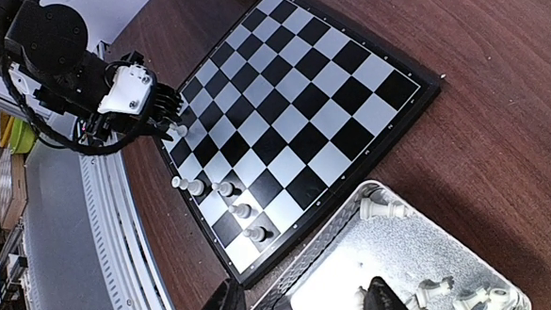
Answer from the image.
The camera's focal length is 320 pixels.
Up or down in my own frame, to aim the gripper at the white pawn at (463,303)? down
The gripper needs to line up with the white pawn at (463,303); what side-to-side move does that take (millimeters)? right by 131 mm
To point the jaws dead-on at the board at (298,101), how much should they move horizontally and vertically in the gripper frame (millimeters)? left by 2 mm, then down by 28 mm
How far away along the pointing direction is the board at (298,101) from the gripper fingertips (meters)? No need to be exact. ~0.25 m
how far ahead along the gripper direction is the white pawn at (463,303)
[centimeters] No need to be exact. ~7 cm
